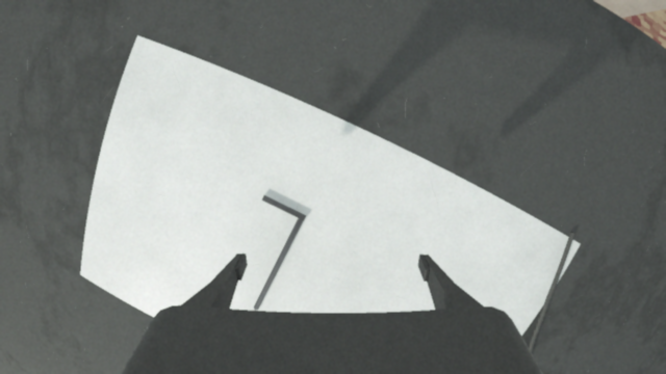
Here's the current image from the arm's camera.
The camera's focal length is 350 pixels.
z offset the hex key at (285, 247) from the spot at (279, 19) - 0.031 m
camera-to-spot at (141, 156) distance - 0.215 m
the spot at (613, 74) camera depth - 0.202 m
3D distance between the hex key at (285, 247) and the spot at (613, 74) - 0.289 m
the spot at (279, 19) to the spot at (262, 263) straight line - 0.164 m
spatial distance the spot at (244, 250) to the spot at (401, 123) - 0.136 m
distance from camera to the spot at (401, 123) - 0.213 m
